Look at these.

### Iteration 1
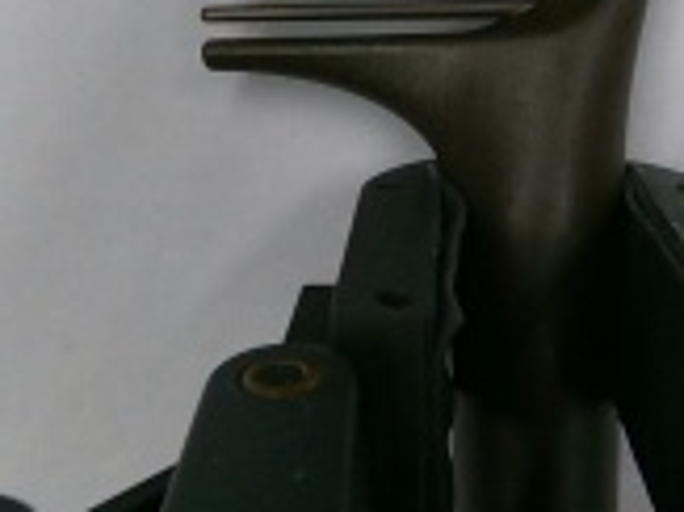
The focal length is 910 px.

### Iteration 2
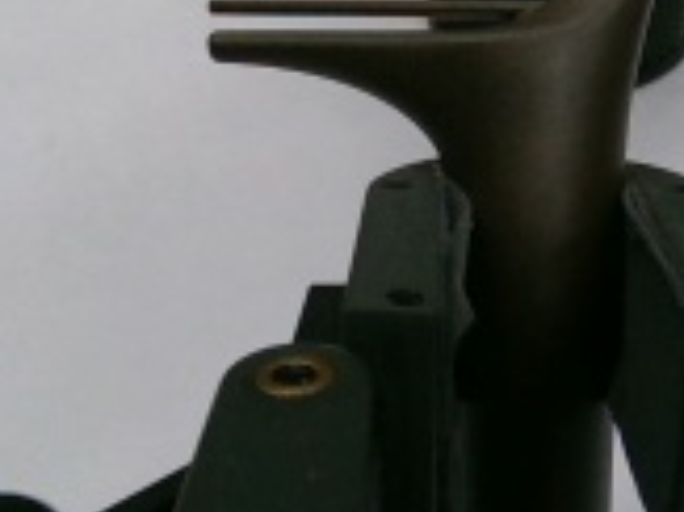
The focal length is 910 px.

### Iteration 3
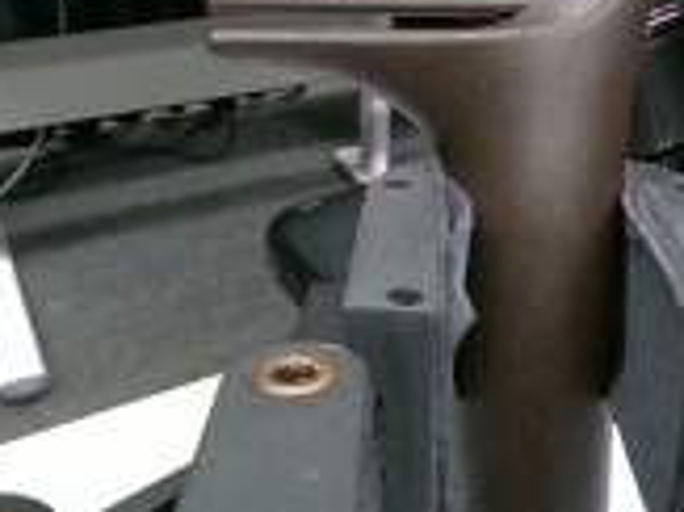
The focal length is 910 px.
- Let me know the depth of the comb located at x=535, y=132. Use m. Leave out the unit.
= 0.094
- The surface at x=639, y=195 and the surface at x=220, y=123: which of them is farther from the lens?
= surface at x=220, y=123
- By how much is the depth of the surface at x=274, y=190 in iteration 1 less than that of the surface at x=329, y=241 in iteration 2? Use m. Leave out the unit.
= 0.115
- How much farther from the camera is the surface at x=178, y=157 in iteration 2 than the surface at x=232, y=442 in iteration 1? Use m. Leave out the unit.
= 0.179
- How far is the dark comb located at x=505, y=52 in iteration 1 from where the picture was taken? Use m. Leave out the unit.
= 0.080
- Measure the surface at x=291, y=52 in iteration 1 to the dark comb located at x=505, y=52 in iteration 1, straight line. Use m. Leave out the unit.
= 0.020
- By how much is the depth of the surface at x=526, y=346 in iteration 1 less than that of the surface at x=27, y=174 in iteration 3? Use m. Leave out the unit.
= 1.923
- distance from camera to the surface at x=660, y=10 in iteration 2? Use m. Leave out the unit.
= 0.235
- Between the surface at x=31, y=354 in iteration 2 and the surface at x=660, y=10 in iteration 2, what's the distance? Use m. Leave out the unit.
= 0.178
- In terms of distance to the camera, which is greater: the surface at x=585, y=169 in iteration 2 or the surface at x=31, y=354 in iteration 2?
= surface at x=31, y=354 in iteration 2
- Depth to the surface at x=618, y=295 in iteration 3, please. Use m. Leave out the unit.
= 0.100
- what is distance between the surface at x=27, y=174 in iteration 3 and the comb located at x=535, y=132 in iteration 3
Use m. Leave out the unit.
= 2.033
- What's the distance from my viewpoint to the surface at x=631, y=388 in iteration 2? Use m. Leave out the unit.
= 0.092
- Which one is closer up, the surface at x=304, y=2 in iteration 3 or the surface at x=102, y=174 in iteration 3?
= surface at x=304, y=2 in iteration 3
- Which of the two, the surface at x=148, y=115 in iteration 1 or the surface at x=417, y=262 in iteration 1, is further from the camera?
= surface at x=148, y=115 in iteration 1
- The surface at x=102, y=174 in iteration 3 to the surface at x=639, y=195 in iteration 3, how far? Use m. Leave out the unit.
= 2.023
